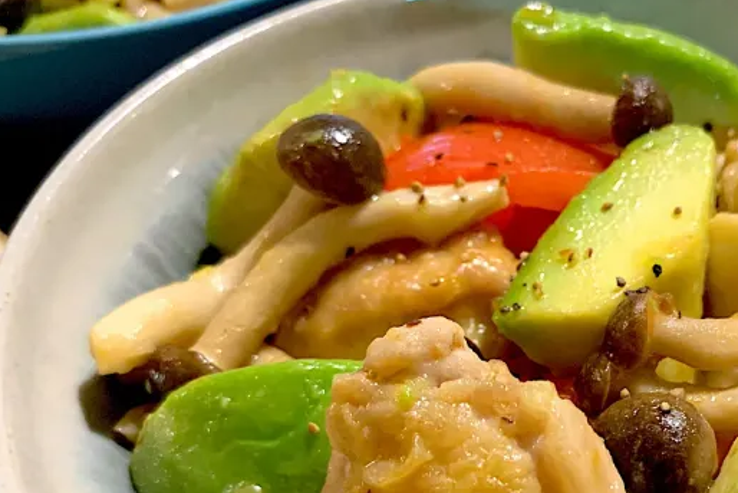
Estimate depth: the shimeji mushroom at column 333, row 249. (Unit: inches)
roughly 8.8 inches

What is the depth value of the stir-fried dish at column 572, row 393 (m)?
roughly 0.204 metres

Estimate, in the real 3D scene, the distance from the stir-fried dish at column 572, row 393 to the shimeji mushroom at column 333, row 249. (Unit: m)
roughly 0.045 metres

